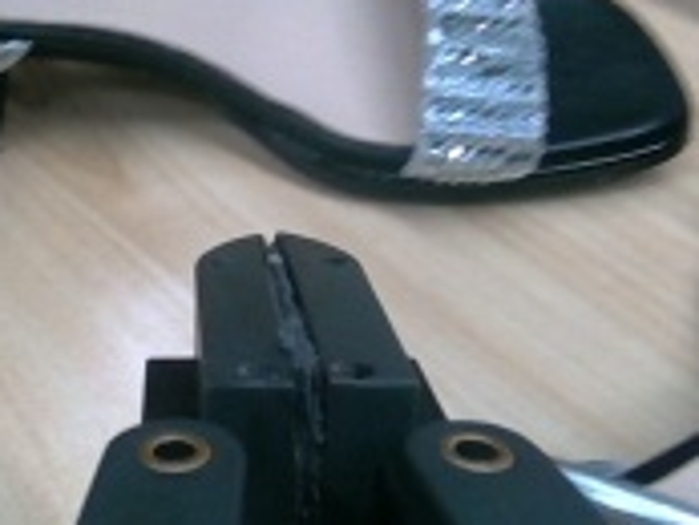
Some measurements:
<question>Seen from the camera, which is farther off, the point at (30, 349) or the point at (406, 26)?</question>
<answer>The point at (406, 26)</answer>
<question>Estimate the distance that separates the point at (676, 276) and the point at (171, 292).</question>
<answer>121 mm</answer>
<question>Depth estimate for the point at (676, 276), please.</question>
<answer>226 mm</answer>
<question>If you measured from the camera, would the point at (636, 341) or the point at (309, 470) be closer?</question>
<answer>The point at (309, 470)</answer>
<question>Tell me the distance from the camera to the point at (171, 292).</question>
<answer>214 mm</answer>
<question>Depth estimate for the point at (591, 187), please.</question>
<answer>243 mm</answer>
